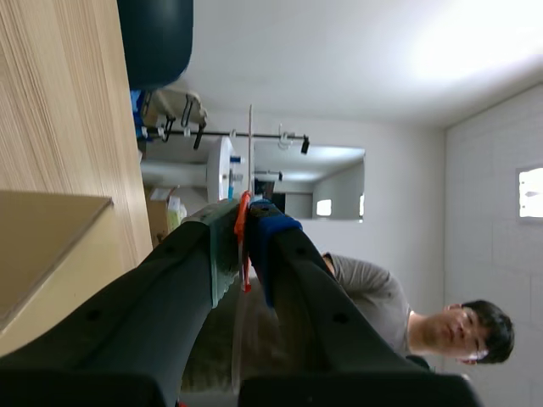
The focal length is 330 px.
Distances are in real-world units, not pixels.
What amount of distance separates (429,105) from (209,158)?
1.513 metres

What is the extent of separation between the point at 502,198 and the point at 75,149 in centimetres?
232.3

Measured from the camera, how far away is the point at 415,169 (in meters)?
2.590

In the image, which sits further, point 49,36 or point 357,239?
point 357,239

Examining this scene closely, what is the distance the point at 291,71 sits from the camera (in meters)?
1.830

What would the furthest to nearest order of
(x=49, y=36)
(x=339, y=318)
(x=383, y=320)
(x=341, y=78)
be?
1. (x=341, y=78)
2. (x=383, y=320)
3. (x=49, y=36)
4. (x=339, y=318)

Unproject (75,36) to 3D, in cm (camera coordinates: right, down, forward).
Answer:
(-20.2, -16.6, 32.9)

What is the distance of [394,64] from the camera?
5.589ft

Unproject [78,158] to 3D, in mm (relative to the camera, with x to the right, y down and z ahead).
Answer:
(-210, -45, 348)

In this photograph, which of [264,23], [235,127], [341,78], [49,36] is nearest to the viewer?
[49,36]

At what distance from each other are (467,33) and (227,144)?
1.490 metres

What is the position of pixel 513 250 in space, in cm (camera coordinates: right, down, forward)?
(139.6, 29.0, 192.8)

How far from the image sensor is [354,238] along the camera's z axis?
257.0 centimetres

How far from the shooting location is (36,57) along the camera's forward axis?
275 millimetres

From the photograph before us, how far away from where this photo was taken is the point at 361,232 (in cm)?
257.1

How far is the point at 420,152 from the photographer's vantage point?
259.4 cm

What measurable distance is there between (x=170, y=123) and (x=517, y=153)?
7.333 ft

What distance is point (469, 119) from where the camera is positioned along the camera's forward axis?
234.6cm

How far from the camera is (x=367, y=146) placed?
2.575m

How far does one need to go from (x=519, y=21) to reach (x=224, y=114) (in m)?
1.826

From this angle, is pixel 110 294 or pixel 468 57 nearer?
pixel 110 294

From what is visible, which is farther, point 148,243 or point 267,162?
point 267,162

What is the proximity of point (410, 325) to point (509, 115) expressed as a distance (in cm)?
166.5
